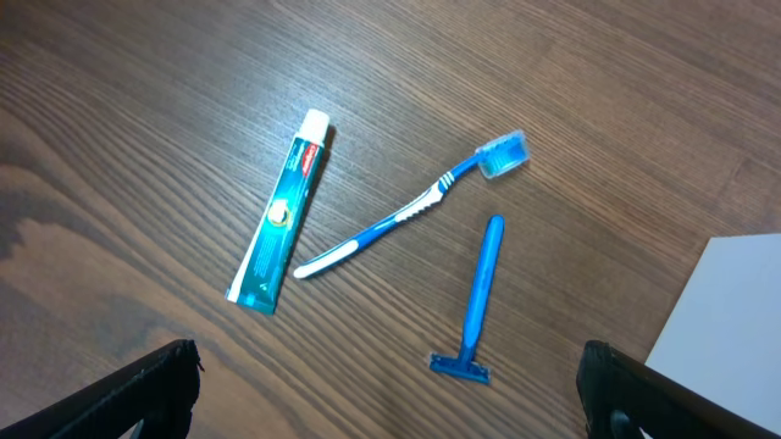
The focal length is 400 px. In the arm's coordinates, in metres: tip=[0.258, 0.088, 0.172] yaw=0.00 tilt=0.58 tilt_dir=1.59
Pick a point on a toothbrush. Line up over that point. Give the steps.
Toothbrush: at (425, 201)
Where the gripper would land: (392, 300)
Gap right in the image ≈ 0.022 m
Gap up in the image ≈ 0.069 m
Image right, in the arm's axes = (cos(yaw), sin(yaw)) = (cos(0.00), sin(0.00)) = (1.000, 0.000)
Image up, in the arm's axes = (-sin(yaw), cos(yaw)) = (0.000, 1.000)
Move = gap right × image right + gap up × image up = 0.022 × (1.000, 0.000) + 0.069 × (0.000, 1.000) = (0.022, 0.069) m
Goal = tip + move = (0.258, 0.088) + (0.022, 0.069) = (0.280, 0.157) m
Distance to move = √(0.022² + 0.069²) = 0.072 m
Already lined up (within 0.02 m)? 0.072 ≥ 0.02, so no
